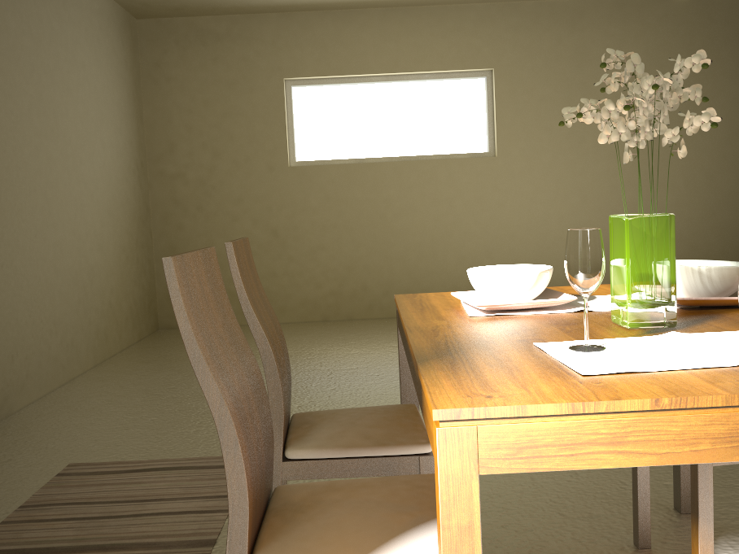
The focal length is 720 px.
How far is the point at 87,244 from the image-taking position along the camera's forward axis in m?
5.41

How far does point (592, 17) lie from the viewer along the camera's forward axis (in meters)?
6.87

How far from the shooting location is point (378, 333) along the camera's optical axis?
6.28 m

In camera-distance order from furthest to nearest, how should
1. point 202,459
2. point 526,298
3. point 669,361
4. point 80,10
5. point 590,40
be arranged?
point 590,40 > point 80,10 > point 202,459 > point 526,298 > point 669,361

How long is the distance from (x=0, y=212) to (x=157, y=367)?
1.67 meters

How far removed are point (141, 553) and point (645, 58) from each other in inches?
253

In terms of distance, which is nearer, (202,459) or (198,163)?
(202,459)

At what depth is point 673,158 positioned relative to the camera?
700cm

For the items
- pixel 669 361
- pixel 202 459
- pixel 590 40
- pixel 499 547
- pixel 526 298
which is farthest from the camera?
pixel 590 40

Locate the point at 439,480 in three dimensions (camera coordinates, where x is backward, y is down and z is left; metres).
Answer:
(-1.06, 0.30, -0.10)

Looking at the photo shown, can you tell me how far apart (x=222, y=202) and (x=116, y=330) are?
5.61 ft

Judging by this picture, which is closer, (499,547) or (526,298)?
(526,298)

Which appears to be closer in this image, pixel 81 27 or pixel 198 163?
pixel 81 27

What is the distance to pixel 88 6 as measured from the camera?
18.5ft

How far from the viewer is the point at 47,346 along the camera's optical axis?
4.68m

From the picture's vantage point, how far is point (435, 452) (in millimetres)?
1094

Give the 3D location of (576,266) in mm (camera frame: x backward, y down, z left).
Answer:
(-1349, -20, -388)

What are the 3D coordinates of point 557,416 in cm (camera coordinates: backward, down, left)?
(-105, 20, -27)

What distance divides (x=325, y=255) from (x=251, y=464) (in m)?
5.76

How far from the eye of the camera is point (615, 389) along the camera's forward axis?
3.62ft

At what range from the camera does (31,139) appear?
4569 millimetres

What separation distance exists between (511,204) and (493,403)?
6.17 m

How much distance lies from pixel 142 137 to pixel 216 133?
2.26ft
